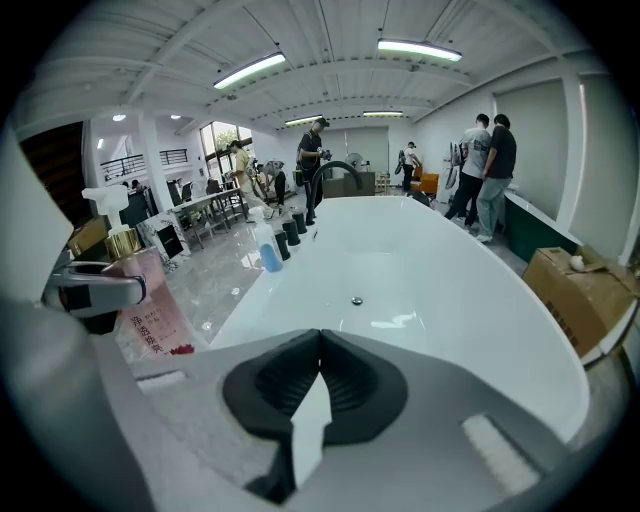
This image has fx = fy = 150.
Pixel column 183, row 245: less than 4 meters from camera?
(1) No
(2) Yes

(2) Yes

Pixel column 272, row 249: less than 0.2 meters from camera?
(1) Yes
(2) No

(2) No

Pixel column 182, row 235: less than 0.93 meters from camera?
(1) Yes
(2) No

(2) No

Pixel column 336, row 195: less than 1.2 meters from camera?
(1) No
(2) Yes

(1) No

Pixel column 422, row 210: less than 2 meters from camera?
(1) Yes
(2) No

(1) Yes

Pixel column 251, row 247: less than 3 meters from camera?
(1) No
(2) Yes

(2) Yes

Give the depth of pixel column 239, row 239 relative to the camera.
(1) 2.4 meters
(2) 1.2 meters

(1) 2.4 meters

